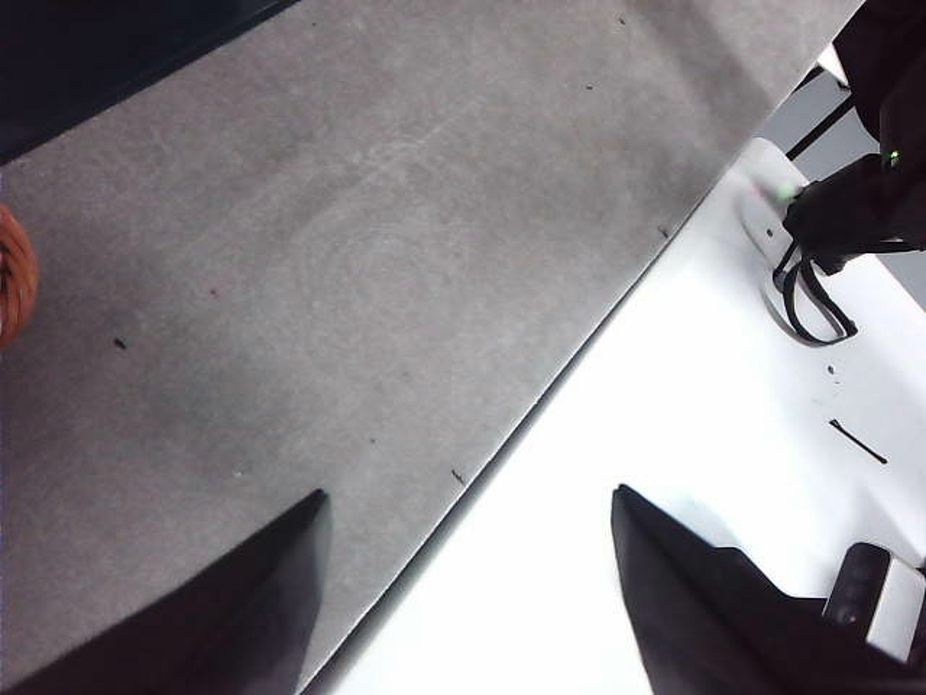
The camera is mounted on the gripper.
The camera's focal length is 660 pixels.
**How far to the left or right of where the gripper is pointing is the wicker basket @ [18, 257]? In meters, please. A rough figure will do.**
0.15 meters left, more or less.

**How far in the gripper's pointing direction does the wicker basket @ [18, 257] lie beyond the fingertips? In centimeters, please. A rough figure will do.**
It's 10 centimeters.

